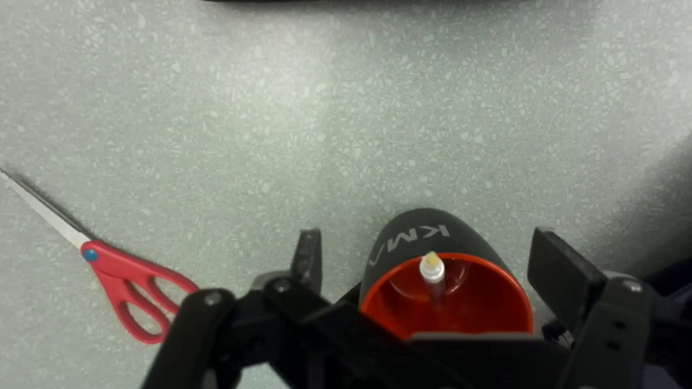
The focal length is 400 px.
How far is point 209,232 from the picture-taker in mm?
292

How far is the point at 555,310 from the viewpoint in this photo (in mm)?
141

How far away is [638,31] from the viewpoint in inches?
9.02

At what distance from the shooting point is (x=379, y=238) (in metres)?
0.25

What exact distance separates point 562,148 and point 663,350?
16.6cm

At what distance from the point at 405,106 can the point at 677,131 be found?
168 mm

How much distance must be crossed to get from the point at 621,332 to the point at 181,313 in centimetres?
10.5

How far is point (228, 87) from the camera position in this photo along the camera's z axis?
0.844 feet

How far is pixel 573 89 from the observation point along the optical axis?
24.2cm

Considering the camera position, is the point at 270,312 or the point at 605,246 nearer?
the point at 270,312

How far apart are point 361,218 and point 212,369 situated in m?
0.20

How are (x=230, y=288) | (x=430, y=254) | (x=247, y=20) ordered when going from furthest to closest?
(x=230, y=288)
(x=247, y=20)
(x=430, y=254)

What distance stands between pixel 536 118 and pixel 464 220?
0.260ft

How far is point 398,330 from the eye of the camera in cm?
25.0

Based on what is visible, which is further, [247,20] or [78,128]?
[78,128]

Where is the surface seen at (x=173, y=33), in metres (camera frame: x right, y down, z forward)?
(-0.110, -0.102, 0.249)

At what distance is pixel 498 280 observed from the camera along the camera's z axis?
23.0 cm

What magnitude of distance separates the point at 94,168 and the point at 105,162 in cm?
1.0

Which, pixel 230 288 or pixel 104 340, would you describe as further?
pixel 104 340

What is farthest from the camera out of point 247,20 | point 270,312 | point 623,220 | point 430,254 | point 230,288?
point 230,288

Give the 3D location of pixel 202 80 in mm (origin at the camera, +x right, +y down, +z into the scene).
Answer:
(-94, -75, 257)

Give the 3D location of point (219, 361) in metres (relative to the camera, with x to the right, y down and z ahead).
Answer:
(-0.031, 0.039, 0.094)

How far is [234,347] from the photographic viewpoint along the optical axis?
110 millimetres
